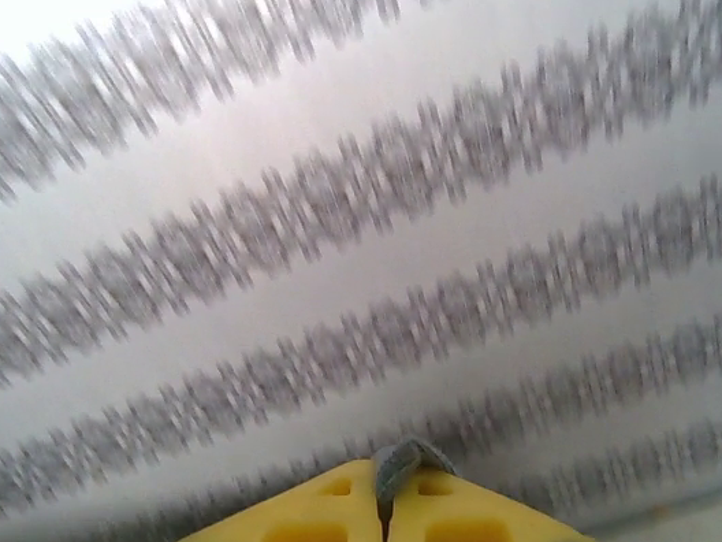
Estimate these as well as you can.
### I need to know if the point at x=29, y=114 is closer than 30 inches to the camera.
yes

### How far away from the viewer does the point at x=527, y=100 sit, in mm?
The camera is 370 millimeters from the point at x=527, y=100.

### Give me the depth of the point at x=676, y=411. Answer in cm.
I'd estimate 51.4 centimeters.

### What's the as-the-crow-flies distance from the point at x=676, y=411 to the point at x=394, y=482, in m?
Around 0.542 meters, point to point.

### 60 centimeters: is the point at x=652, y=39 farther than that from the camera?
no

